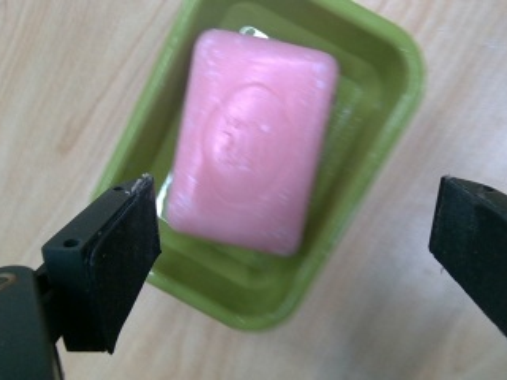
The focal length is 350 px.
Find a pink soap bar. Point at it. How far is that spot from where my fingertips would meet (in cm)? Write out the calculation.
Where the fingertips would meet: at (290, 196), depth ~ 11.2 cm
Pink soap bar: at (263, 81), depth ~ 11.6 cm
Forward = object depth - fingertip depth = 11.6 - 11.2 = 0.4 cm
Right of the fingertips ~ -0.9 cm
Down from the fingertips ~ -3.9 cm
Straight-line distance = sqrt(forward**2 + right**2 + down**2) = sqrt(0.4**2 + (-0.9)**2 + (-3.9)**2) = 4.0 cm
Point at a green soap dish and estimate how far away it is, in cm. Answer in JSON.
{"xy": [244, 285], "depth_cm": 15.2}
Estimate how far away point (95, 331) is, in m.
0.068
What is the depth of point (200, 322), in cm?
17.4
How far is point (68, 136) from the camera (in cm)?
16.9
